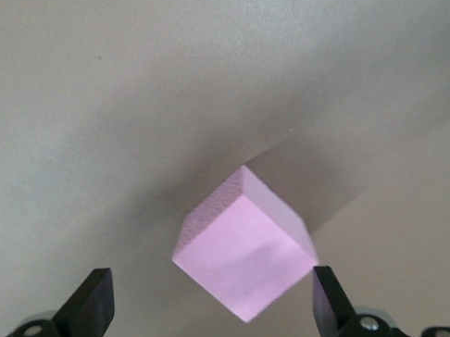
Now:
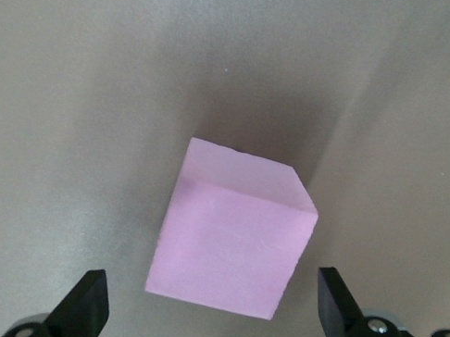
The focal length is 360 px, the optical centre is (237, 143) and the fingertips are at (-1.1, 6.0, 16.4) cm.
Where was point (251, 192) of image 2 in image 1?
[280, 225]
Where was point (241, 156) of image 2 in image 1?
[274, 196]
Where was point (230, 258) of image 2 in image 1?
[243, 265]
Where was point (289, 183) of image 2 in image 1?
[300, 230]
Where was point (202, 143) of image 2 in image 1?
[250, 174]
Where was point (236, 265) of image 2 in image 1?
[245, 272]
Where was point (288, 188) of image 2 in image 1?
[300, 233]
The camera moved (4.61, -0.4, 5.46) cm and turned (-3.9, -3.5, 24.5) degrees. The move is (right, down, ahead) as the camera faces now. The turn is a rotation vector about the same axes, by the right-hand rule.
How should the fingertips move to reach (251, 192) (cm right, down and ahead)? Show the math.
In image 1: (280, 225)
Lens distortion: small
Without the rotation = (280, 225) rotated by (3.9, 3.5, -24.5) degrees = (326, 171)
Shift in x = 326 - 251 = 75 px
Pixels from centre = 326 - 237 = 89 px
Depth = (focal length · move right - pixels from centre · move ahead) / shift = (360 · 4.61 - 89 · 5.46) / 75 = (1659.6 - 485.94) / 75 = 1173.66 / 75 = 15.6 cm
Right of the camera = (x - centre x) · depth / focal length = (251 - 237) · 15.6 / 360 = 0.6 cm
Down from the camera = (y - centre y) · depth / focal length = (192 - 143) · 15.6 / 360 = 2.1 cm
From the fingertips = (right, down, depth) - fingertips = (0.6, 2.1, 15.6) - (-1.1, 6.0, 16.4) = (1.7, -3.9, -0.8) cm
Is that point where the fingertips would close? no
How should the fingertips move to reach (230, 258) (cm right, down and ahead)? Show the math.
In image 1: (243, 265)
Lens distortion: small
Without the rotation = (243, 265) rotated by (3.9, 3.5, -24.5) degrees = (308, 222)
Shift in x = 308 - 230 = 78 px
Pixels from centre = 308 - 237 = 71 px
Depth = (focal length · move right - pixels from centre · move ahead) / shift = (360 · 4.61 - 71 · 5.46) / 78 = (1659.6 - 387.66) / 78 = 1271.94 / 78 = 16.3 cm
Right of the camera = (x - centre x) · depth / focal length = (230 - 237) · 16.3 / 360 = -0.3 cm
Down from the camera = (y - centre y) · depth / focal length = (258 - 143) · 16.3 / 360 = 5.2 cm
From the fingertips = (right, down, depth) - fingertips = (-0.3, 5.2, 16.3) - (-1.1, 6.0, 16.4) = (0.8, -0.8, -0.1) cm
Is that point where the fingertips would close? yes
